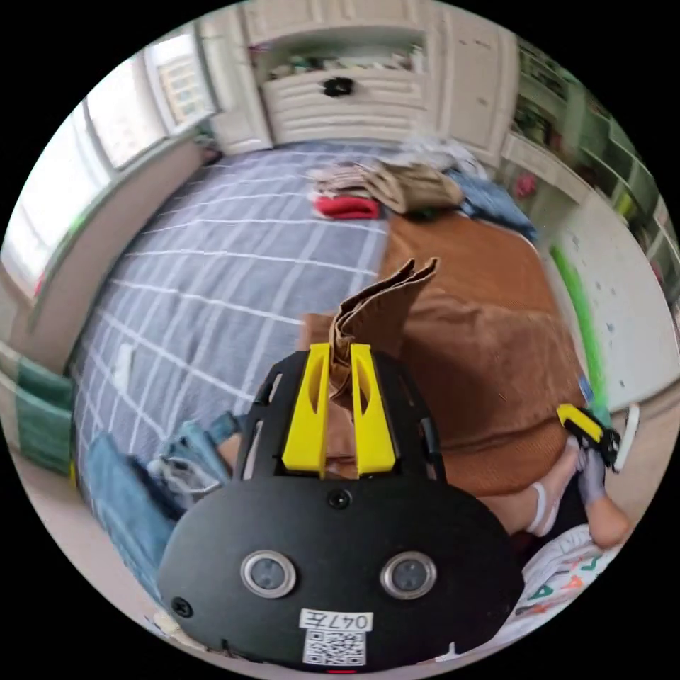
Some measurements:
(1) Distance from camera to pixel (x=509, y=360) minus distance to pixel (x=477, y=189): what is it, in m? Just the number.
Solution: -0.502
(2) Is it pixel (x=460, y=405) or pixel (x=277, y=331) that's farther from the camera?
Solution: pixel (x=277, y=331)
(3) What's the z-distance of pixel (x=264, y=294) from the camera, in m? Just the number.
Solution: 1.062
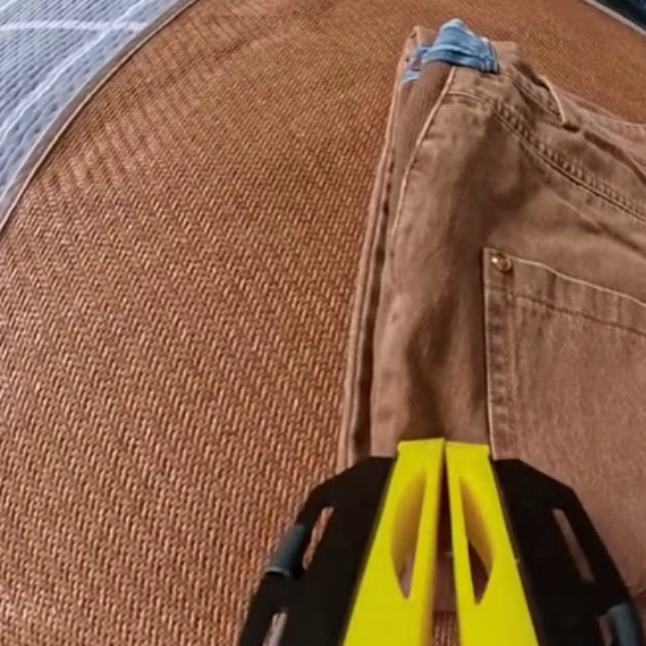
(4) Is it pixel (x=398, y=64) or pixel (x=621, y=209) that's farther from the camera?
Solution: pixel (x=398, y=64)
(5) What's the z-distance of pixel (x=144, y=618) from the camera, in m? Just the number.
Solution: 0.325
